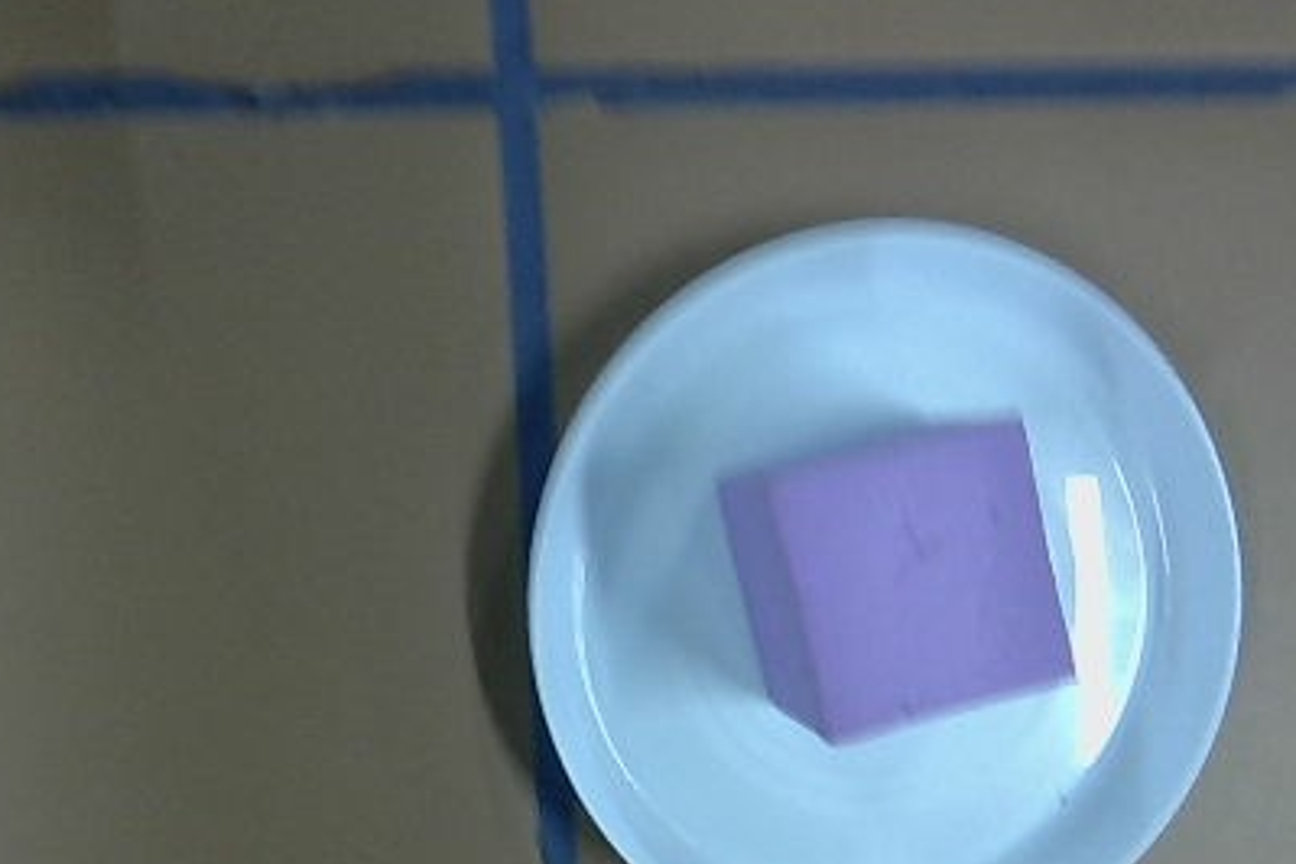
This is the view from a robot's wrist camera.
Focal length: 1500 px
**Question:** Does the purple block fit in 1.6 inches of space side to side?
**Answer:** No.

**Question:** For this image, determine the depth of the purple block. Report lengths in inches.
**Answer:** 13.0

